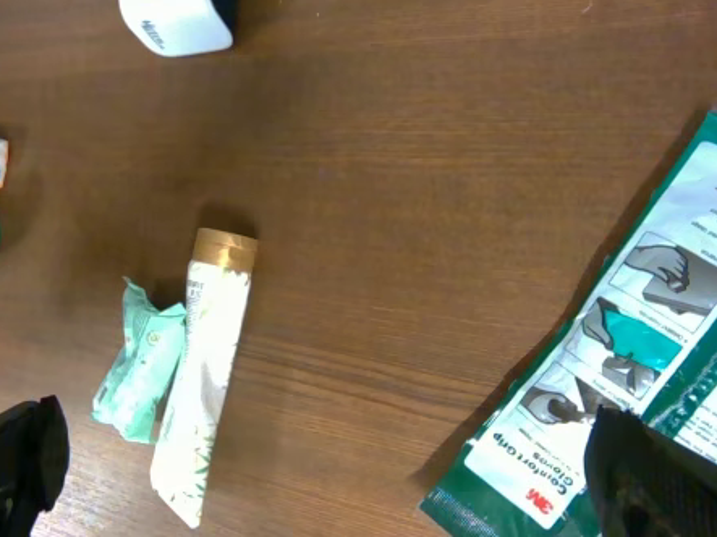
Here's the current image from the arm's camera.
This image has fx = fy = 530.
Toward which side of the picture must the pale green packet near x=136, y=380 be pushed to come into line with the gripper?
right
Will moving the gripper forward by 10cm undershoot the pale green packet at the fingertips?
yes
